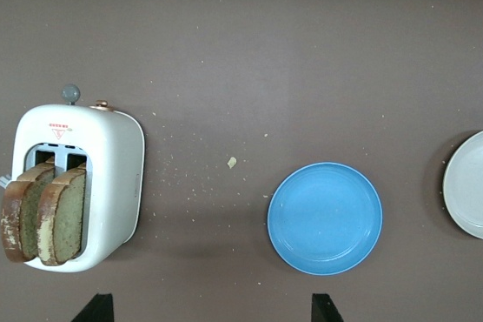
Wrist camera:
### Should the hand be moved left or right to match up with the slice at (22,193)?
Left.

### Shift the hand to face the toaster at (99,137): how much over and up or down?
Left: 0.163 m and up: 0.085 m.

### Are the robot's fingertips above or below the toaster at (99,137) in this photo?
Below.

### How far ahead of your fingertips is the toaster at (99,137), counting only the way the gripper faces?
Around 0.273 m.

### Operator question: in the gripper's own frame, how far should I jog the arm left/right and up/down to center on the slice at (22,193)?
Left: 0.224 m and up: 0.022 m.

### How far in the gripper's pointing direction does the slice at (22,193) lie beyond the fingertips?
Around 0.206 m.

